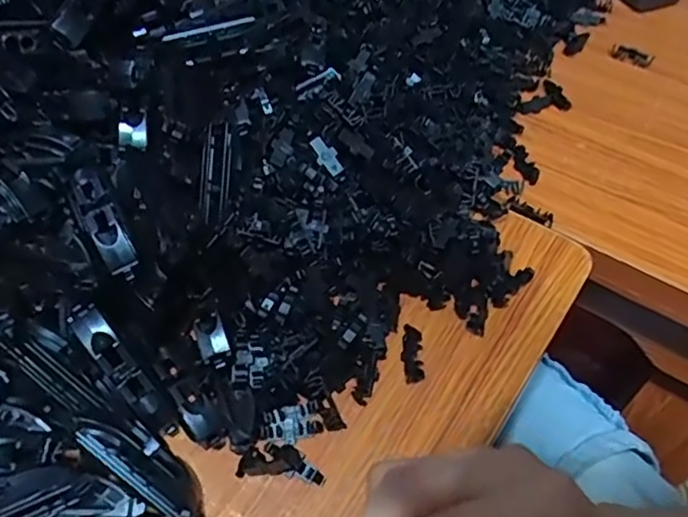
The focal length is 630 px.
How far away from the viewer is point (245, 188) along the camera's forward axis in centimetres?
38.8

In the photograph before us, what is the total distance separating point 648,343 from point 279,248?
306mm

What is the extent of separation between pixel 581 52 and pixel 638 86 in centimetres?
5.9

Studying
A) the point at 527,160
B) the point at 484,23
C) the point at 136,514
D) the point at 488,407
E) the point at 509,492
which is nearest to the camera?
the point at 509,492

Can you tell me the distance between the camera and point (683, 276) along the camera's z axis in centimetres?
41.6

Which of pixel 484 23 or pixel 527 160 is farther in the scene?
pixel 484 23

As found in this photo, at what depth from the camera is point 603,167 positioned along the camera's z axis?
47.6 centimetres

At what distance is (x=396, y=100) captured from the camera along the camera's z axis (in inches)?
17.09

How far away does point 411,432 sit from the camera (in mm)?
347

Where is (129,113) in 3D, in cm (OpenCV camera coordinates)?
(-12.6, -8.5, 37.2)

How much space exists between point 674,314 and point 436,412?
19.4 cm

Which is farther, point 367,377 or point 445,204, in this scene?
point 445,204

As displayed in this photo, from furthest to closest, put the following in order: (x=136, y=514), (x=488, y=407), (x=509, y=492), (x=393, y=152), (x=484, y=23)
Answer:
(x=484, y=23) > (x=393, y=152) > (x=488, y=407) > (x=136, y=514) > (x=509, y=492)

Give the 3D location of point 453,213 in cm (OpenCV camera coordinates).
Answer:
(7.1, -2.9, 40.8)

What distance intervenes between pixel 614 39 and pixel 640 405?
1.102 ft

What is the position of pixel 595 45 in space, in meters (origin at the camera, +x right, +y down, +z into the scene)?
(0.230, -0.194, 0.577)

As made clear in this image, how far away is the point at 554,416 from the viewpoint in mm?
513

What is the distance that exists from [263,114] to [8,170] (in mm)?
154

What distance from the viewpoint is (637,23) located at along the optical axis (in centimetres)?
60.2

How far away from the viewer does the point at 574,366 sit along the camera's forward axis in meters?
0.86

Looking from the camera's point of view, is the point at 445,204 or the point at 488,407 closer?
the point at 488,407

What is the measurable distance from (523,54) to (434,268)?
0.26m

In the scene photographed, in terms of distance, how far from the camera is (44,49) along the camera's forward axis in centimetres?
36.5
